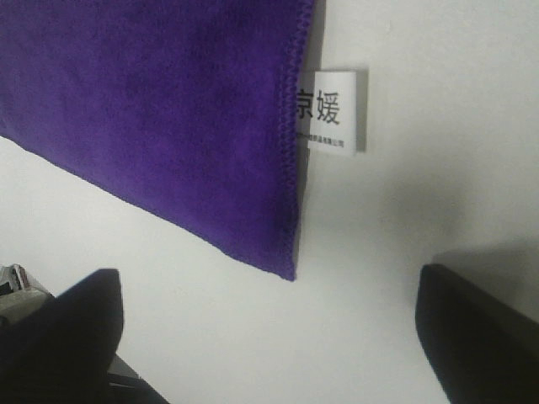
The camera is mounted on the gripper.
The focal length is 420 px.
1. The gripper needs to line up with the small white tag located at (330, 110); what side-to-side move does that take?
right: 2 centimeters
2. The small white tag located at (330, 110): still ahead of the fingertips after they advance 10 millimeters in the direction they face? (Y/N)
Y
